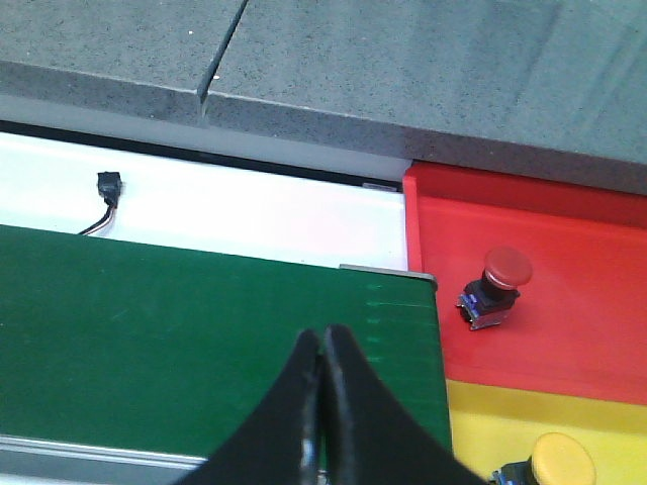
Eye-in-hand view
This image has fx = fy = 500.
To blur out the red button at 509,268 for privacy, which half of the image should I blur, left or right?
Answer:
right
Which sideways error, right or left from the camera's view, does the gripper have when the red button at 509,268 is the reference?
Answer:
left
